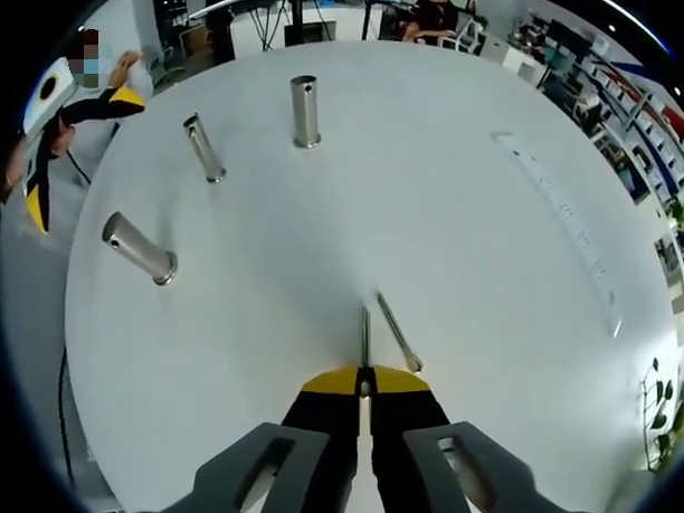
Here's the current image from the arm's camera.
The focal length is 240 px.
The distance between the lens and the point at <373, 167> is 18.7 cm.
In this image, the depth of the cotter pin located at <364, 330> is roughly 13.2 cm.
Measured from the camera, the point at <409, 383> is 8.4 cm away.
The depth at the point at <507, 241> is 16.1 cm.
